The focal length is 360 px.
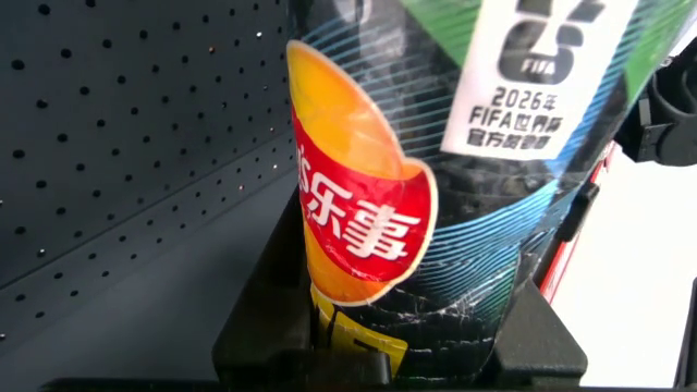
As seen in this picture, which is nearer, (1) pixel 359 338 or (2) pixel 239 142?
(1) pixel 359 338

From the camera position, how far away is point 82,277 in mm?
289

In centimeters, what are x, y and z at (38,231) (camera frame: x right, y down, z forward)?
(-22.1, 2.1, 25.0)

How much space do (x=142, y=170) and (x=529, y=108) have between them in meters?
0.315

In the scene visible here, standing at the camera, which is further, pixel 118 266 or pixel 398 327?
pixel 118 266

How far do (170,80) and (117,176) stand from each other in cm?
8.7

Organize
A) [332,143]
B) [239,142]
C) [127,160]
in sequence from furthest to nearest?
1. [239,142]
2. [127,160]
3. [332,143]

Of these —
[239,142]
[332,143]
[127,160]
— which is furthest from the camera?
[239,142]

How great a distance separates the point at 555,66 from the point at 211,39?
12.03 inches

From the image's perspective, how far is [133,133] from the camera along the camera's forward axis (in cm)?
27.2

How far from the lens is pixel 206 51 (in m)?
0.289

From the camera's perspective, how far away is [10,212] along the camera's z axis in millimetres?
231

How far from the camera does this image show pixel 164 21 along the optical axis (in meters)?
0.254

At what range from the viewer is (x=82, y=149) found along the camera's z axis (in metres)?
0.248

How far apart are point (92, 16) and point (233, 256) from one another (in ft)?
0.731

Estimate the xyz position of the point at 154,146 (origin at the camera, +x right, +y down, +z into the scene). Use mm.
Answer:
(-160, -46, 290)

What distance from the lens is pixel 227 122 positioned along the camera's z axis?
33.8cm

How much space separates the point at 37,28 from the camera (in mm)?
202

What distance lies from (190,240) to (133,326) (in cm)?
9.4

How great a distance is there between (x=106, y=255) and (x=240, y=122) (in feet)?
0.548

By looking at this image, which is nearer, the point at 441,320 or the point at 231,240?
the point at 441,320

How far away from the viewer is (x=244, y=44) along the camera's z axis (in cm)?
31.5

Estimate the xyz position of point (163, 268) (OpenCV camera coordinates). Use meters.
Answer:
(-0.176, 0.063, 0.336)
